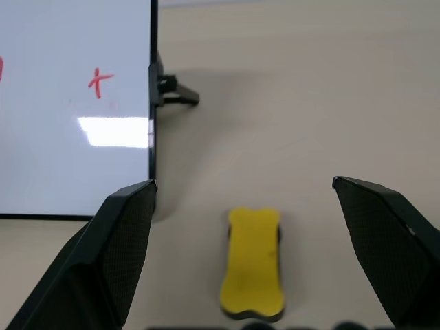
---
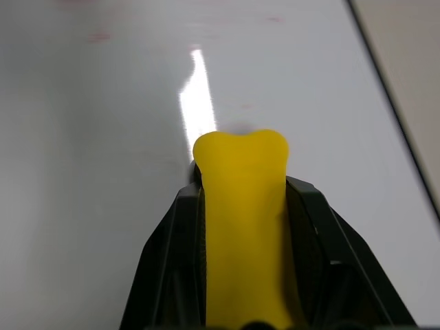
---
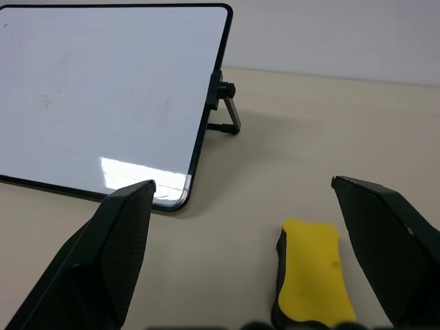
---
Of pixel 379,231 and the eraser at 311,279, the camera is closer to pixel 379,231.
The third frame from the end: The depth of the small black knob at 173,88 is 22.2 cm.
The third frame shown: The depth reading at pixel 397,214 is 6.8 cm.
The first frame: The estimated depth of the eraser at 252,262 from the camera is 19.3 cm.
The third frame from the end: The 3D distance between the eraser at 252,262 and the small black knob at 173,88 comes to 14.9 cm.
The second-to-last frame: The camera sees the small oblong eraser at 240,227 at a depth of 8.4 cm.
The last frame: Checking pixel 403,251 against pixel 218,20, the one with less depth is pixel 403,251.
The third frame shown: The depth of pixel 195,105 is 22.7 cm.
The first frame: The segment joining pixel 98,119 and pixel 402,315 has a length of 22.3 cm.
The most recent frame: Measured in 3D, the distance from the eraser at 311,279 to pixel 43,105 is 27.1 cm.
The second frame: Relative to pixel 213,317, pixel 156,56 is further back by 4.8 cm.
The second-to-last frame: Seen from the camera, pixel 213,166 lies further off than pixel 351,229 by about 2.4 cm.
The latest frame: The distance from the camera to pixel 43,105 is 25.6 cm.
